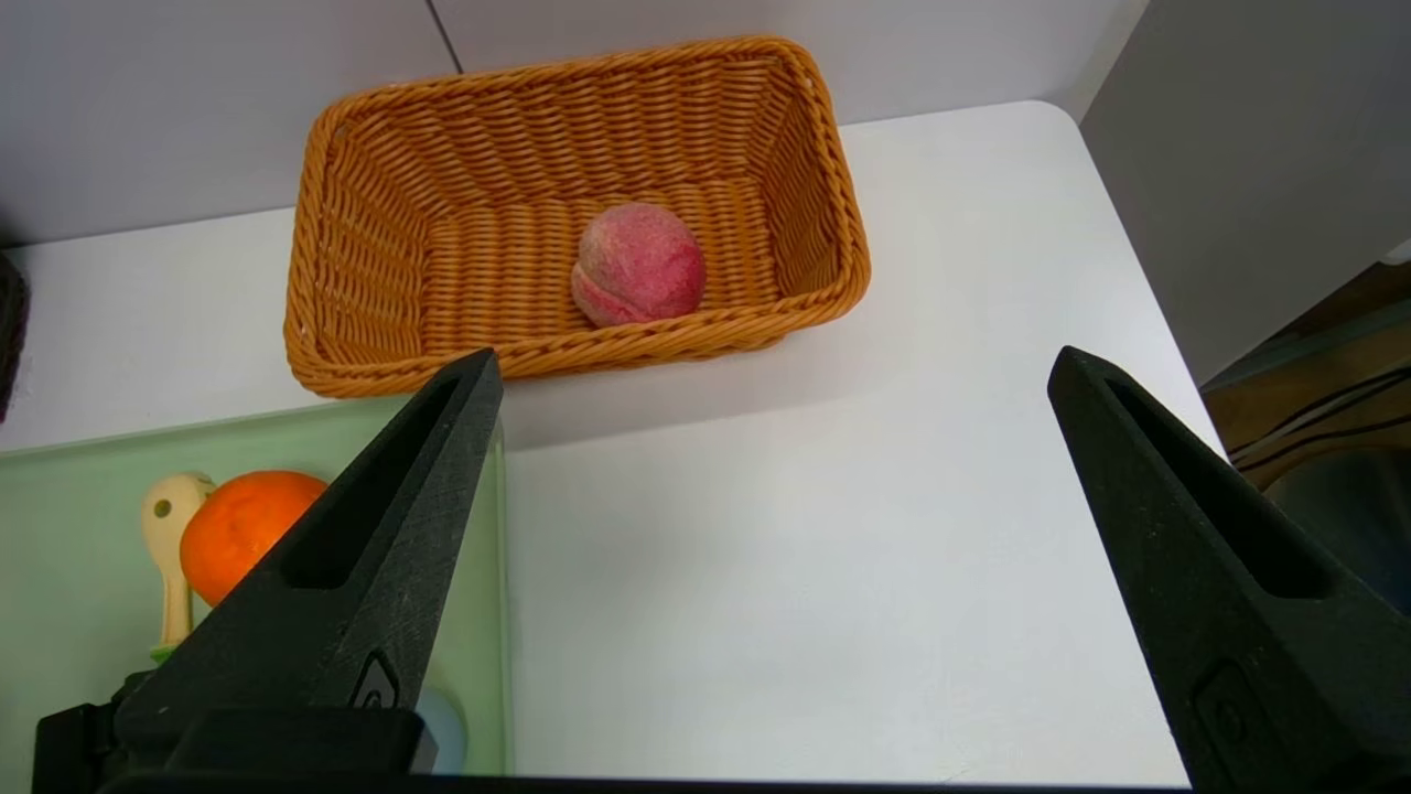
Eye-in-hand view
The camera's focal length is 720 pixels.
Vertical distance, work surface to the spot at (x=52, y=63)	5.2 inches
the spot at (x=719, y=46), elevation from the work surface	3.7 inches
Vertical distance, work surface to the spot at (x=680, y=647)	0.0 inches
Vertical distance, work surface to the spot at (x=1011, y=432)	0.0 inches
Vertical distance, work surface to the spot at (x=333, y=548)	12.3 inches
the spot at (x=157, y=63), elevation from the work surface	4.9 inches
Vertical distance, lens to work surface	15.3 inches
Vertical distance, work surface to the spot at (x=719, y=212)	0.6 inches
